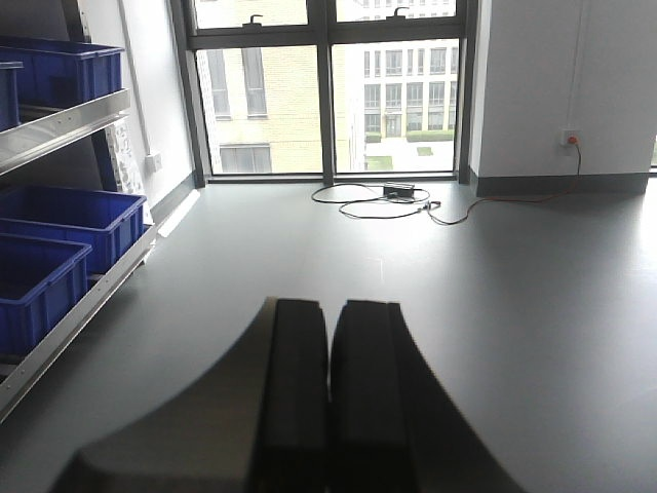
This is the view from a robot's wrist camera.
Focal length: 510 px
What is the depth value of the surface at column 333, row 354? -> About 0.102 m.
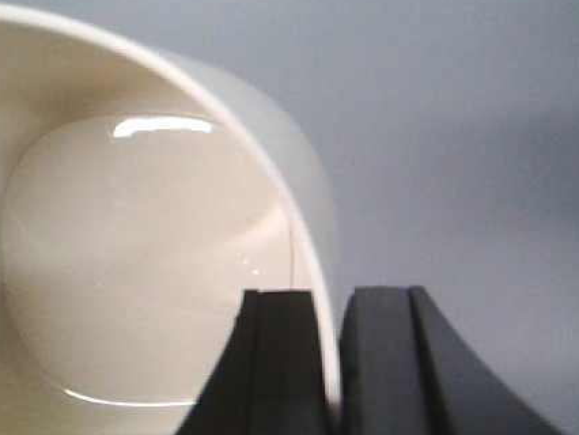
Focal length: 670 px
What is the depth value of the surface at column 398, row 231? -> About 1.124 m.
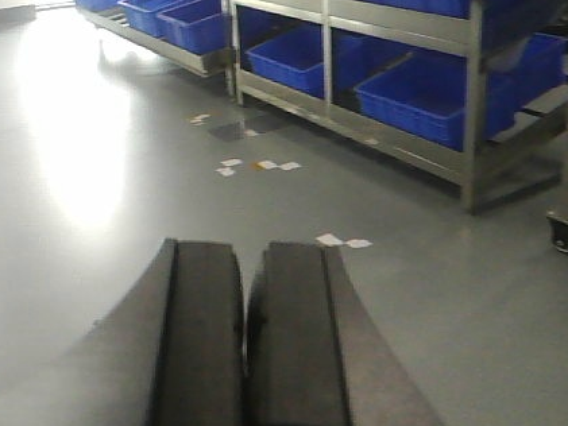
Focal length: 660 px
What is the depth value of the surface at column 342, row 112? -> About 2.264 m.
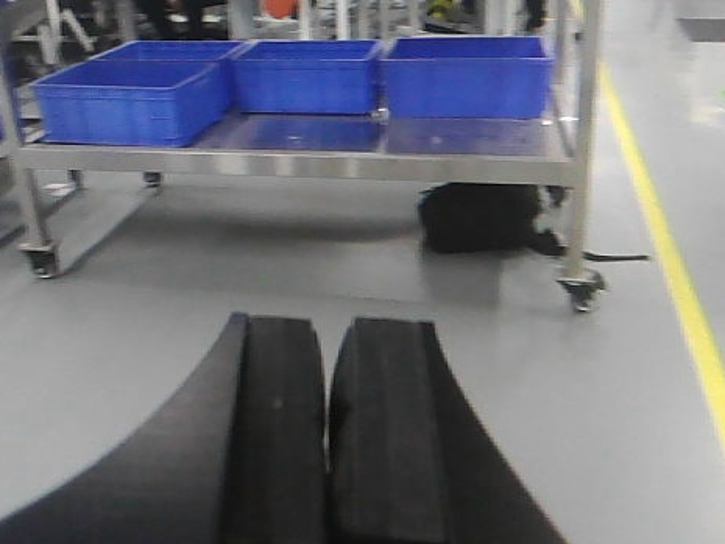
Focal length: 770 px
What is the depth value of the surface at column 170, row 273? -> About 2.108 m.
